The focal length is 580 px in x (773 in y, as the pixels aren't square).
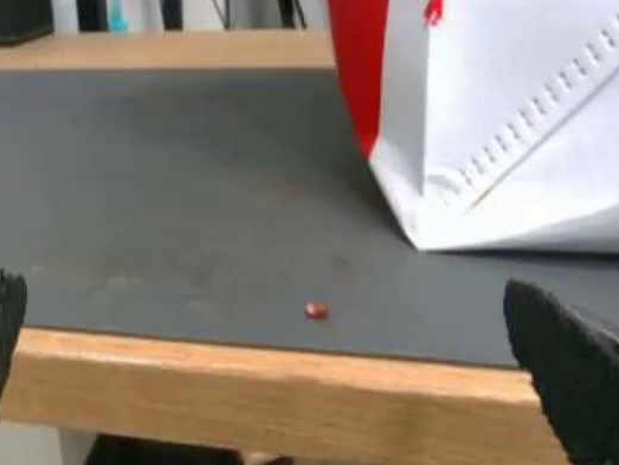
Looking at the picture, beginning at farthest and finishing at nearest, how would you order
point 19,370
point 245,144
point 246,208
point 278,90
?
point 278,90 > point 245,144 > point 246,208 > point 19,370

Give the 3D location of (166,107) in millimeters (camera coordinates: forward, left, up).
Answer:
(457, 115, 75)

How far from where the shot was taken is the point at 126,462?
118.9 cm

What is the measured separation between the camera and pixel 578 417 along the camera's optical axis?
10.9 centimetres

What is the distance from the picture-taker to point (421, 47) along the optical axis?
0.259 meters

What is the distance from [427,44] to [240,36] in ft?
1.803

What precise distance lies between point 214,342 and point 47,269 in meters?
0.091

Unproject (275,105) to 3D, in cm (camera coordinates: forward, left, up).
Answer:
(45.6, 2.8, 7.3)

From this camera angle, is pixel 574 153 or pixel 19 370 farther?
pixel 574 153

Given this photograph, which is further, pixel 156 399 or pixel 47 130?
pixel 47 130

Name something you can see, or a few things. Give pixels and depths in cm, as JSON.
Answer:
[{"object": "dark mat", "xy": [6, 175], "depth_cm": 33.2}, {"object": "small red crumb", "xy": [317, 310], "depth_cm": 22.6}]

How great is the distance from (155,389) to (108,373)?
0.019 metres

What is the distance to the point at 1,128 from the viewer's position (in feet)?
1.337

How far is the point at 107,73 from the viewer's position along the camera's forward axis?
21.81 inches

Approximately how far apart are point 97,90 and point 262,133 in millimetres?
189

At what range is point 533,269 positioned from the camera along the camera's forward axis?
0.256 meters

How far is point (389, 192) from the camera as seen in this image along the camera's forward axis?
0.277 meters

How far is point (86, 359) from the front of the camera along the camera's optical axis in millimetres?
203
